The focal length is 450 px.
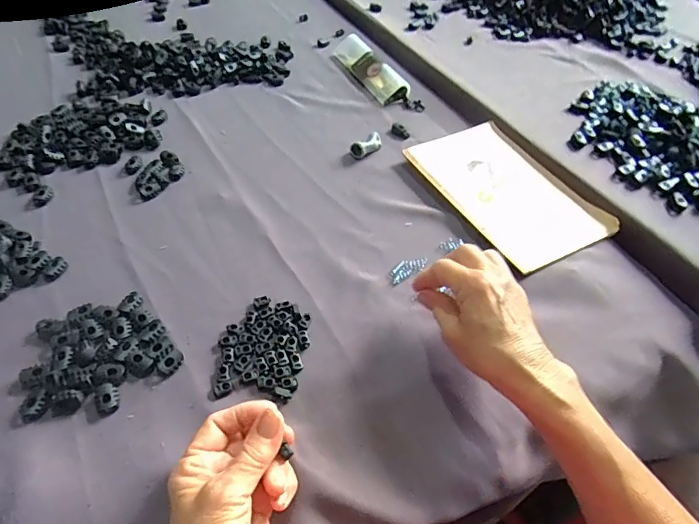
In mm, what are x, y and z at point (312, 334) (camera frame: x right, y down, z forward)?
(-33, 63, 388)

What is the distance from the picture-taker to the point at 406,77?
65.8cm

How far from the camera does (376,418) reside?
1.129ft

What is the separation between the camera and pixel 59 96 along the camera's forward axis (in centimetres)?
58.9

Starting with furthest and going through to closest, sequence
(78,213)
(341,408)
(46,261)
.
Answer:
(78,213)
(46,261)
(341,408)

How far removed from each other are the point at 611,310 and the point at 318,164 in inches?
13.57

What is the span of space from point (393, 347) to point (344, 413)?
73 millimetres

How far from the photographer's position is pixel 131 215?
1.513ft

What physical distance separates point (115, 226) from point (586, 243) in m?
0.501

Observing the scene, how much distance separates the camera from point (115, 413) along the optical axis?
1.082 feet

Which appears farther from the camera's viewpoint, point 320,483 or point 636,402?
point 636,402

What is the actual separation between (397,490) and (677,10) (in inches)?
46.54

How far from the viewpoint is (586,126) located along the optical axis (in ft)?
1.931

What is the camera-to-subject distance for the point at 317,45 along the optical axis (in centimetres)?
72.7

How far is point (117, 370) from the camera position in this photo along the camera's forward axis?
0.346 m

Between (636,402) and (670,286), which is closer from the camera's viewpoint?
(636,402)

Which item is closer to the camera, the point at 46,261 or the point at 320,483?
the point at 320,483

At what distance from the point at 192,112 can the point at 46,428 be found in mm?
417

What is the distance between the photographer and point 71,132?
51.9cm

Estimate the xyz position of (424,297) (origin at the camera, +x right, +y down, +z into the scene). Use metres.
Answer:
(0.063, 0.030, 0.378)

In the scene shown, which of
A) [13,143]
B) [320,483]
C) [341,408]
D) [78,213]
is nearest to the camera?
[320,483]

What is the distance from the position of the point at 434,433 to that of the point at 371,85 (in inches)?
19.58

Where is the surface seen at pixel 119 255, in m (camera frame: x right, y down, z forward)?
(-0.227, -0.007, 0.427)
